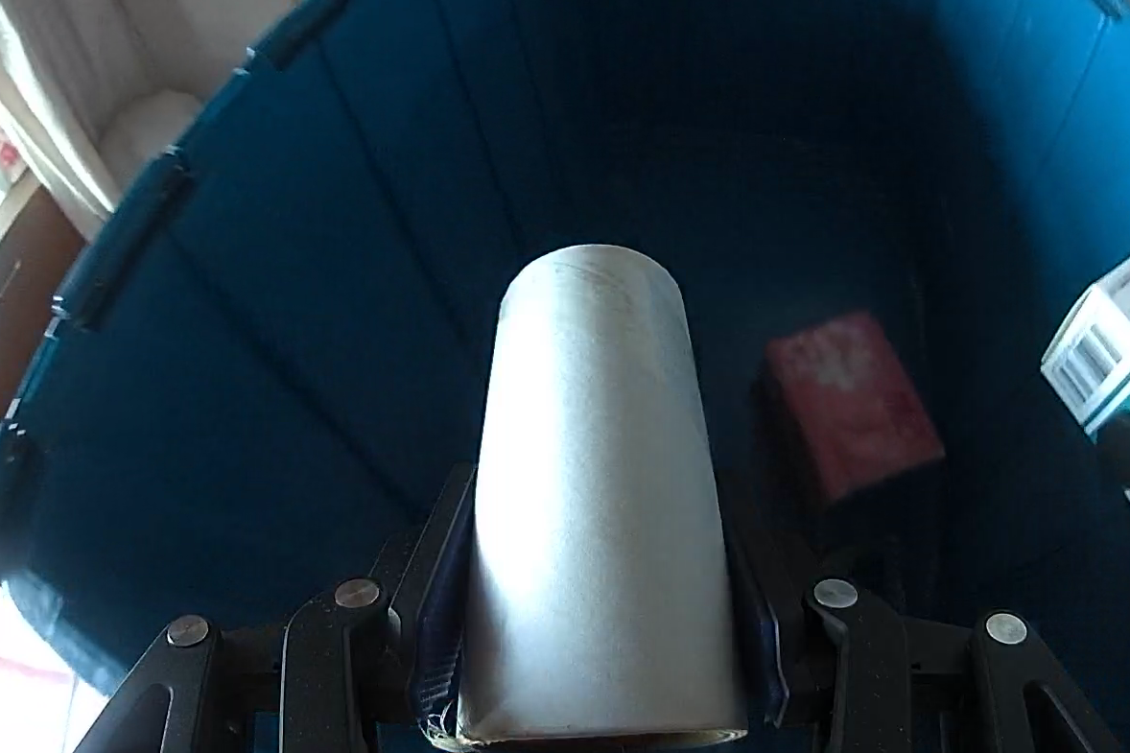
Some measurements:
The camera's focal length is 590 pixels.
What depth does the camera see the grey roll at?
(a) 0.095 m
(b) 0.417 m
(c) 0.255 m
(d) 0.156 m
(a) 0.095 m
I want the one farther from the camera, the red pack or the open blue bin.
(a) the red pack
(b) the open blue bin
(a) the red pack
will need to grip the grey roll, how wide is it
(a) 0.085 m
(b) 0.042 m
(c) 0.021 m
(b) 0.042 m
